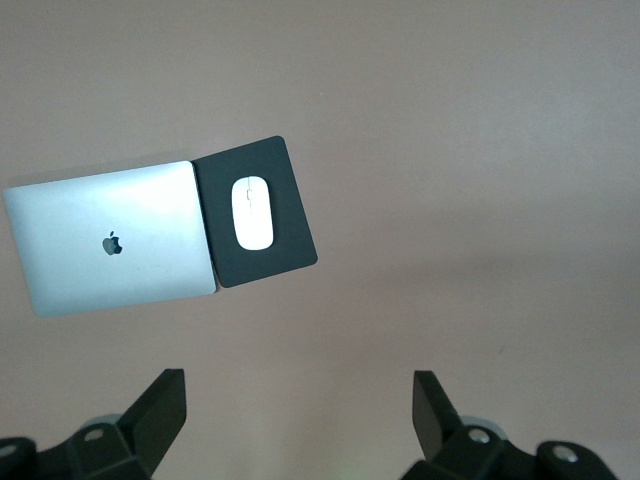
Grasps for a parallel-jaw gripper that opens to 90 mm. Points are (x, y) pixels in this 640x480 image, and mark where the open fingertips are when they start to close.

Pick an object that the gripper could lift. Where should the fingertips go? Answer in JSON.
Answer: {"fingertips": [[229, 215], [278, 210]]}

